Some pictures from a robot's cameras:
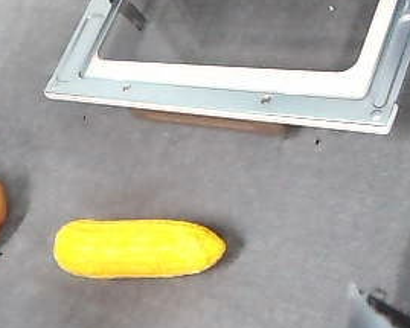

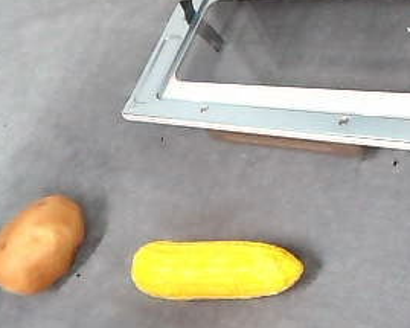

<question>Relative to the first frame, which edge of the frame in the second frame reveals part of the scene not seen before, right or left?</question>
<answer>left</answer>
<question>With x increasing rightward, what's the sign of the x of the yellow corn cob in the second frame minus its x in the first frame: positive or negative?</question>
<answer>positive</answer>
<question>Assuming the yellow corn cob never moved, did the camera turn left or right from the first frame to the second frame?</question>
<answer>left</answer>
